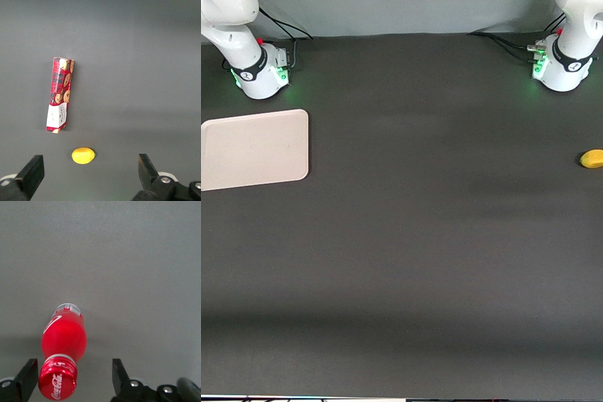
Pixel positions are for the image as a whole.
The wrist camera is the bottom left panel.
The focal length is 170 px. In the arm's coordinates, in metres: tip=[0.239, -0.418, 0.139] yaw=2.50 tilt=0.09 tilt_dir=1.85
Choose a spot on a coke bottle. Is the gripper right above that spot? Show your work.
Coke bottle: at (63, 351)
Going straight down, the gripper lands at: (72, 364)
Offset right in the image ≈ -0.008 m
Offset up in the image ≈ 0.018 m
Image right, in the arm's axes = (cos(yaw), sin(yaw)) = (cos(2.50), sin(2.50)) = (-0.801, 0.598)
Image up, in the arm's axes = (-sin(yaw), cos(yaw)) = (-0.598, -0.801)
Move = offset right * image right + offset up * image up = -0.008 * (-0.801, 0.598) + 0.018 * (-0.598, -0.801) = (-0.004, -0.019) m
Goal = tip + move = (0.239, -0.418) + (-0.004, -0.019) = (0.235, -0.437) m
Distance to move = sqrt((-0.004)^2 + (-0.019)^2) = 0.019 m
Lined up (within 0.02 m)? 0.019 < 0.02, so yes
